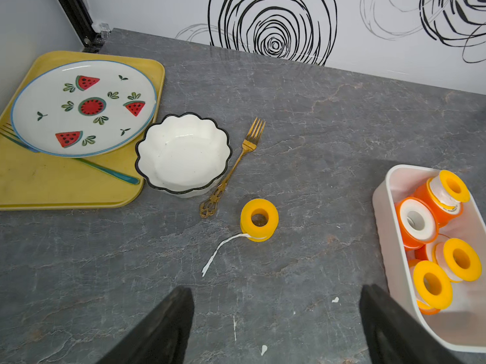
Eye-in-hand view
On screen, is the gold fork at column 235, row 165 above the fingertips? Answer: yes
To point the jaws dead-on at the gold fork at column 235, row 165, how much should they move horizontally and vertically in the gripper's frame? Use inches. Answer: left 2.8 in, then down 3.3 in
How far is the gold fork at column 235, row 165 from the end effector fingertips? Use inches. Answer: around 12.2 in
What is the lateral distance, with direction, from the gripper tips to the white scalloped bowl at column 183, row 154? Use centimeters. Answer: left 15.8 cm
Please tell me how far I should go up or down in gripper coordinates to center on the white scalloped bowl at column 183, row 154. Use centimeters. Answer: down 6.1 cm
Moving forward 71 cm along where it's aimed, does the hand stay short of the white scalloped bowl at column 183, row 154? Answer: no
